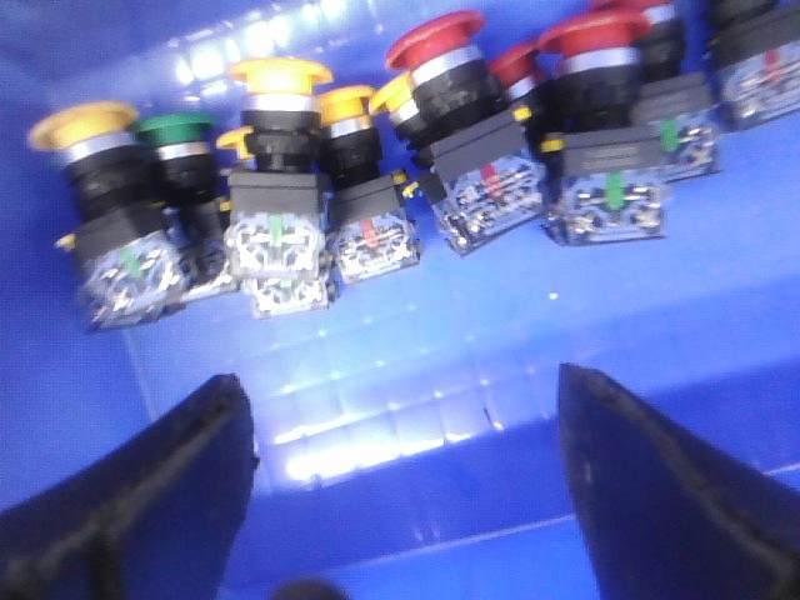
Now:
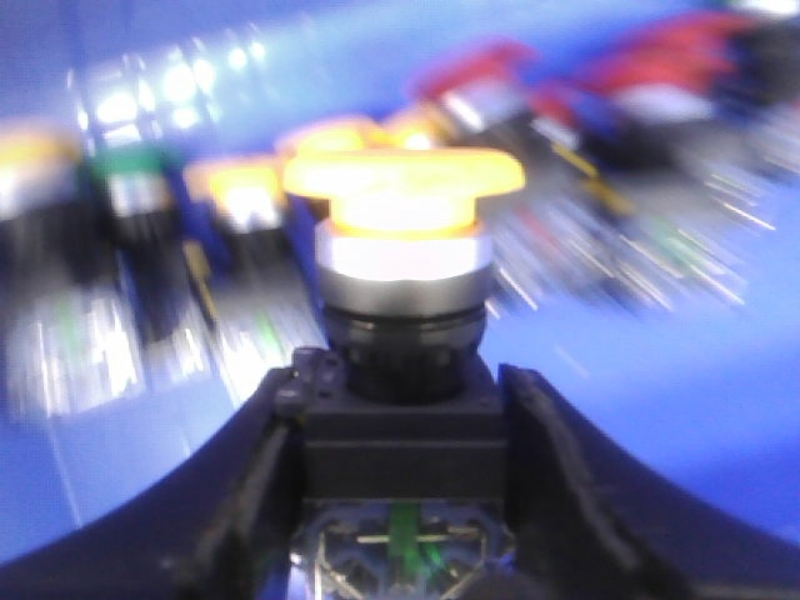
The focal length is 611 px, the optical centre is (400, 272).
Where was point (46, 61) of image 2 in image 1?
[114, 48]
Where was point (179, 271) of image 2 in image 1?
[214, 218]
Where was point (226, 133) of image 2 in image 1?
hidden
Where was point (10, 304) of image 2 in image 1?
[88, 241]
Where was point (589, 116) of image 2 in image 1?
[543, 73]
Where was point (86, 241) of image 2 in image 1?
[139, 193]
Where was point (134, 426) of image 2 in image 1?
[194, 339]
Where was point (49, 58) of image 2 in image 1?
[115, 45]
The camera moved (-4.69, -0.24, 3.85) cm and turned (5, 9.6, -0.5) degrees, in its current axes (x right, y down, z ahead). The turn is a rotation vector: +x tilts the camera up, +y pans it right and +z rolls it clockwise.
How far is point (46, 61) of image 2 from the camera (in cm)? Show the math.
Match in image 1: (114, 48)
Lens distortion: small
Without the rotation = (114, 48) rotated by (-5, -9.6, 0.5) degrees = (-10, 85)
Shift in x = -10 - 46 = -56 px
Pixels from centre = -10 - 400 = -410 px
Depth = (focal length · move right - pixels from centre · move ahead) / shift = (611 · (-4.69) - (-410) · 3.85) / (-56) = (-2865.59 - (-1578.5)) / (-56) = -1287.09 / (-56) = 23.0 cm
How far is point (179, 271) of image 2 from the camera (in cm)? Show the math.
Match in image 1: (214, 218)
Lens distortion: small
Without the rotation = (214, 218) rotated by (-5, -9.6, 0.5) degrees = (96, 268)
Shift in x = 96 - 179 = -83 px
Pixels from centre = 96 - 400 = -304 px
Depth = (focal length · move right - pixels from centre · move ahead) / shift = (611 · (-4.69) - (-304) · 3.85) / (-83) = (-2865.59 - (-1170.4)) / (-83) = -1695.19 / (-83) = 20.4 cm
